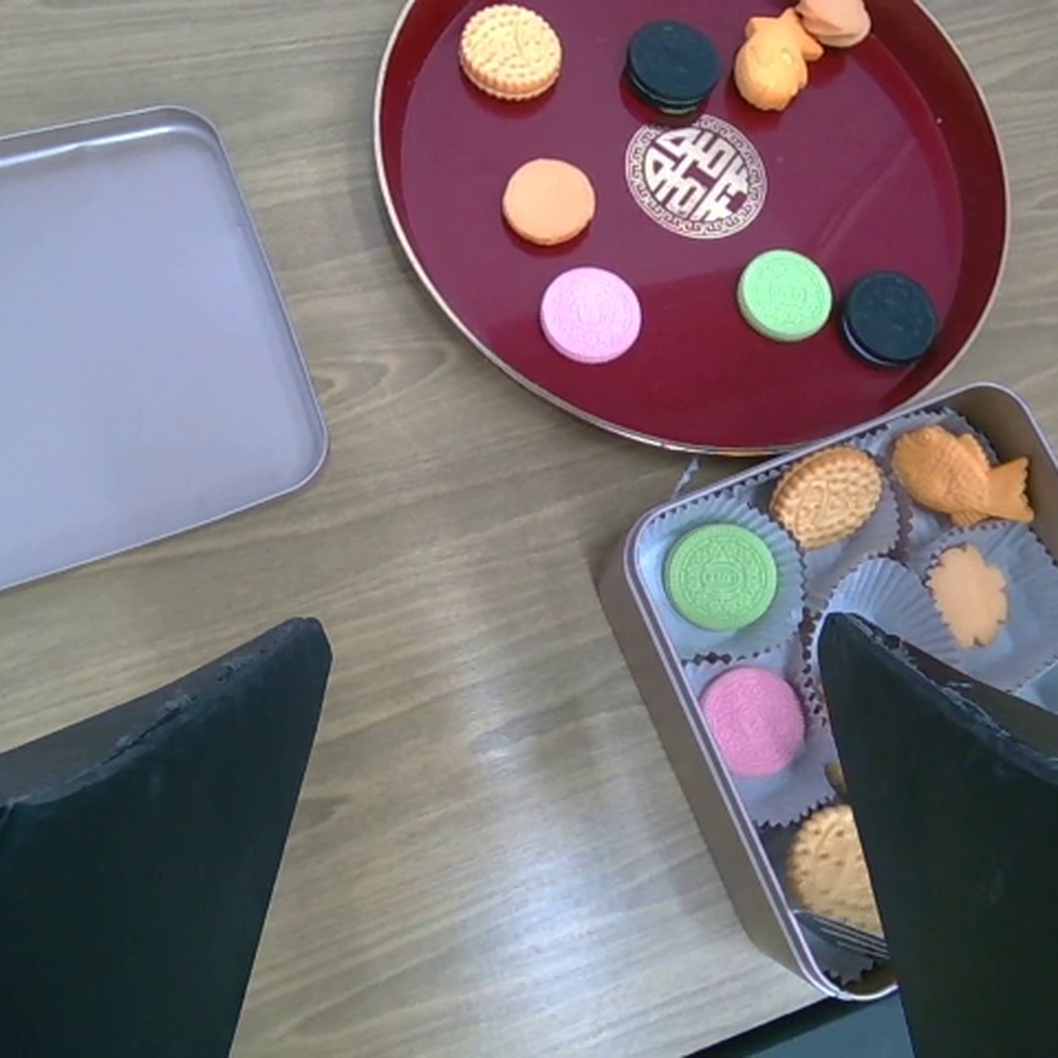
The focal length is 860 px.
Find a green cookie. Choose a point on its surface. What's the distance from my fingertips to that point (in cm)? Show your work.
Where the fingertips would meet: at (569, 638), depth ~ 14.9 cm
Green cookie: at (721, 574), depth ~ 35.1 cm
Ahead = object depth - fingertip depth = 35.1 - 14.9 = 20.2 cm
Right of the fingertips ~ 5.9 cm
Down from the fingertips ~ -0.2 cm
Straight-line distance = sqrt(ahead**2 + right**2 + down**2) = sqrt(20.2**2 + 5.9**2 + (-0.2)**2) = 21.0 cm
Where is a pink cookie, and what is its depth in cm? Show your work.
Pixel: (589, 314)
Opposite edges: (541, 315), (640, 315)
Span in pixels = 640 - 541 = 99 px
True span ~ 4.4 cm
Distance from the camera = focal length * true span / span in pixels = 860 * 4.4 / 99 = 38.2 cm
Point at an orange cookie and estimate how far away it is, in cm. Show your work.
Pixel: (512, 54)
Opposite edges: (461, 52), (560, 52)
Span in pixels = 560 - 461 = 99 px
True span ~ 4.6 cm
Distance from the camera = focal length * true span / span in pixels = 860 * 4.6 / 99 = 40.0 cm
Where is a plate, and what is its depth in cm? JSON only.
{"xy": [878, 170], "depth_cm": 43.0}
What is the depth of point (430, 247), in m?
0.378
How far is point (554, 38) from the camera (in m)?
0.403
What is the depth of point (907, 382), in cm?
39.6
